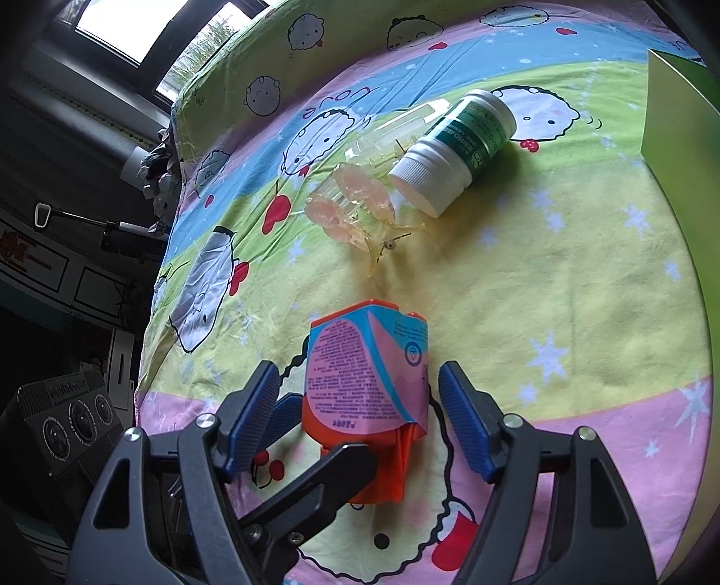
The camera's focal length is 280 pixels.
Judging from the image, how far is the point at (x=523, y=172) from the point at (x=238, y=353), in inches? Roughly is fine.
10 inches
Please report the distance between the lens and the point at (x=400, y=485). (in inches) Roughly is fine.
3 inches
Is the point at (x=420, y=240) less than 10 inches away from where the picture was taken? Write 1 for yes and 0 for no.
1
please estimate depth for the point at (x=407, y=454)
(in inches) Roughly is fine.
4 inches
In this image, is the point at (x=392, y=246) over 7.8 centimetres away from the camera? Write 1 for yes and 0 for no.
1
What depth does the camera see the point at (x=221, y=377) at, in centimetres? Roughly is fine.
22 centimetres
